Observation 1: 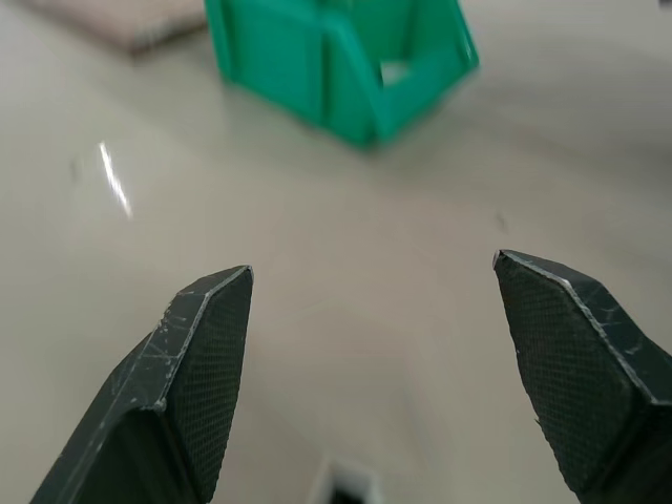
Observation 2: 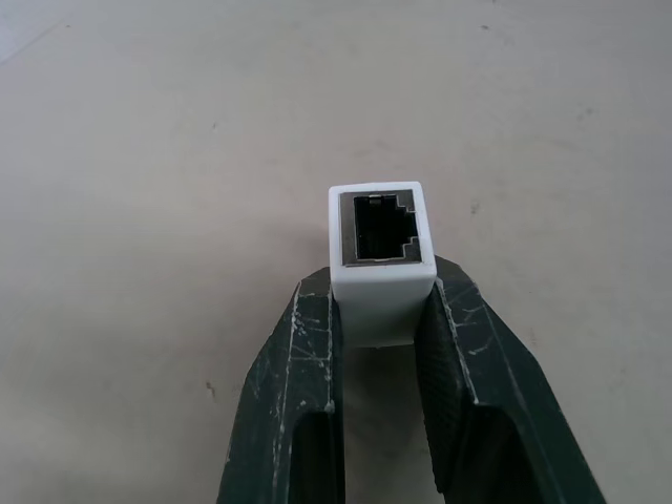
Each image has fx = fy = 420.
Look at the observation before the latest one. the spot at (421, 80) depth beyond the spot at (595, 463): 0.19 m.
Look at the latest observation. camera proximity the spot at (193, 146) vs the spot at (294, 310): The spot at (294, 310).
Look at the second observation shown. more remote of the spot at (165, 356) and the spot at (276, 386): The spot at (165, 356).
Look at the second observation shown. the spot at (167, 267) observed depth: 0.11 m.
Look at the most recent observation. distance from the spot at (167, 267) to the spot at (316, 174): 0.05 m.
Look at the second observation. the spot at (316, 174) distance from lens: 0.13 m.
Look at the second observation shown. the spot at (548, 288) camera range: 0.11 m.
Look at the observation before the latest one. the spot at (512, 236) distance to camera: 0.20 m.
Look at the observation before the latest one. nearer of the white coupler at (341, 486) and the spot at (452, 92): The white coupler at (341, 486).
